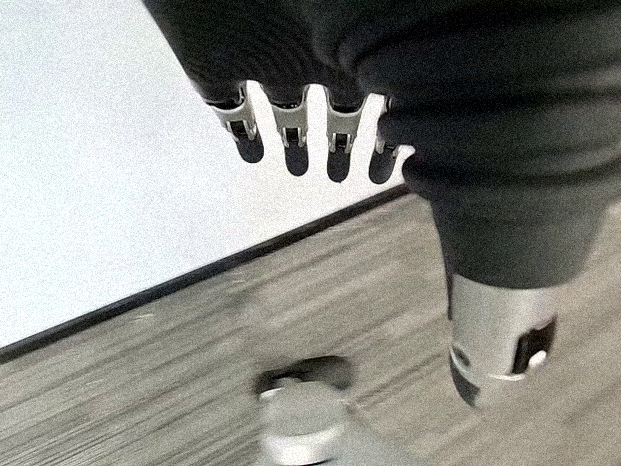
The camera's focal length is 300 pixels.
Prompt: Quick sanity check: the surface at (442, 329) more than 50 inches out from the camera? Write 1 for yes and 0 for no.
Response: 0

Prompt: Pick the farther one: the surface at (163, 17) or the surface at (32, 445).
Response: The surface at (32, 445).

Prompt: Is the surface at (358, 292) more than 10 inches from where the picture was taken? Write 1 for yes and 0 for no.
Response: 1

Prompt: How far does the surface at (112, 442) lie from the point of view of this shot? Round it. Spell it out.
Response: Twenty inches.

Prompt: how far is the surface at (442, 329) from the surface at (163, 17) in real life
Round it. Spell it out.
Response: Twenty-five inches.

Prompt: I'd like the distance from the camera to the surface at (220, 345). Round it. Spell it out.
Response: Twenty-two inches.

